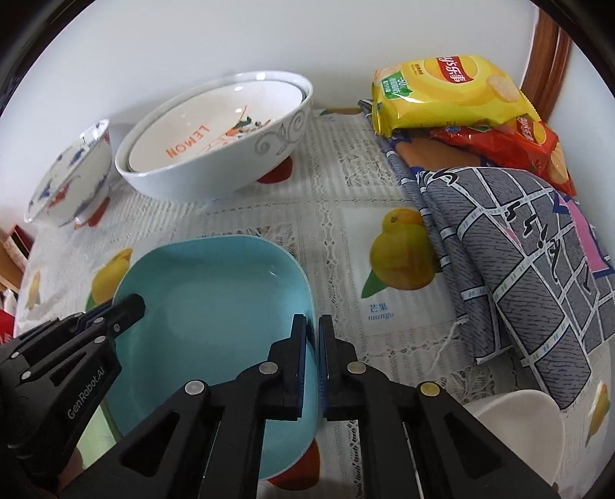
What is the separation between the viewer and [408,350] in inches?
5.15

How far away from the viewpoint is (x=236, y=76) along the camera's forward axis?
0.211 m

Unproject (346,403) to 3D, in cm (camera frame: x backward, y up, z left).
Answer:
(-6.4, -4.4, -1.1)

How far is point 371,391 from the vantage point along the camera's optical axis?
0.210 ft

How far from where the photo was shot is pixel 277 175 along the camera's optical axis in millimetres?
206

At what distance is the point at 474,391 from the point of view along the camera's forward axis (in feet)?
0.364

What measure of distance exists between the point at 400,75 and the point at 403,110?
0.052m

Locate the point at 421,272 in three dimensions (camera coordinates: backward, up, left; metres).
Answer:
(-0.155, -0.008, -0.076)

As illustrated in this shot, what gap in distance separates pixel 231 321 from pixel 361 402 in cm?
10.6

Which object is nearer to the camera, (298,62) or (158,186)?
(158,186)

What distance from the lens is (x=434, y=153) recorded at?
0.665 feet

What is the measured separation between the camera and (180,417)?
4.9 cm

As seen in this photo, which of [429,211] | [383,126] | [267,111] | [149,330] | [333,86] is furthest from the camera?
[333,86]

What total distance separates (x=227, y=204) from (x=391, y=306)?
151 millimetres

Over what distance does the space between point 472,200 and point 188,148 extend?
27.7 centimetres

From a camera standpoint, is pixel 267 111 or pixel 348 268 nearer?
pixel 348 268

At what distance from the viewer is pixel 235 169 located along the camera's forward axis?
146 millimetres

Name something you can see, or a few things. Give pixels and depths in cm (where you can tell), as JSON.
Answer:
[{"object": "light-blue square plate", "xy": [215, 299], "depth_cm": 15.1}, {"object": "folded grey cloth", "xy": [511, 249], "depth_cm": 9.7}, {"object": "large white bowl", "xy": [207, 169], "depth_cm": 13.4}, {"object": "blue-and-red patterned bowl", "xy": [66, 180]}, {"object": "white dish", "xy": [519, 433]}]
